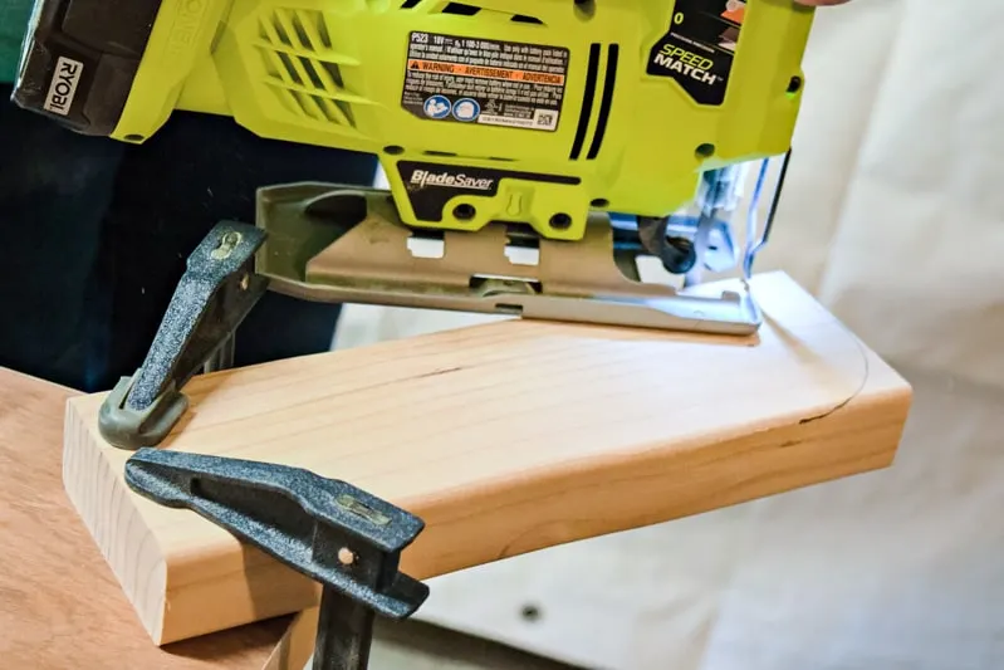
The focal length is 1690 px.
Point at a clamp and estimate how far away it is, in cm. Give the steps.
Position in the image: (299, 536)
Opposite edges: (146, 448), (417, 609)
Span in pixels = √((417 − 146)² + (609 − 448)²) = 315 px
True span ≈ 8.7 cm
Distance = focal length × true span / span in pixels = 1690 × 8.7 / 315 = 46.7 cm
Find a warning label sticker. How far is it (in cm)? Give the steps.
Position in the image: (484, 81)
Opposite edges: (405, 74), (563, 89)
Span in pixels = √((563 − 405)² + (89 − 74)²) = 159 px
True span ≈ 5.1 cm
Distance = focal length × true span / span in pixels = 1690 × 5.1 / 159 = 54.2 cm
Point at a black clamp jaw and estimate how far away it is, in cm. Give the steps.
Position in the image: (189, 337)
Opposite edges: (121, 448), (254, 226)
Span in pixels = √((254 − 121)² + (448 − 226)²) = 259 px
True span ≈ 7.9 cm
Distance = focal length × true span / span in pixels = 1690 × 7.9 / 259 = 51.5 cm
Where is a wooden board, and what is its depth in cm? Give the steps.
Position in the image: (499, 444)
Opposite edges: (84, 513), (901, 381)
Span in pixels = √((901 − 84)² + (513 − 381)²) = 828 px
True span ≈ 25.9 cm
Distance = focal length × true span / span in pixels = 1690 × 25.9 / 828 = 52.9 cm
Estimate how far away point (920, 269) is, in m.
0.698
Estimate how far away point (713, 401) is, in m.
0.553
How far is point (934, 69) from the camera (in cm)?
66.2
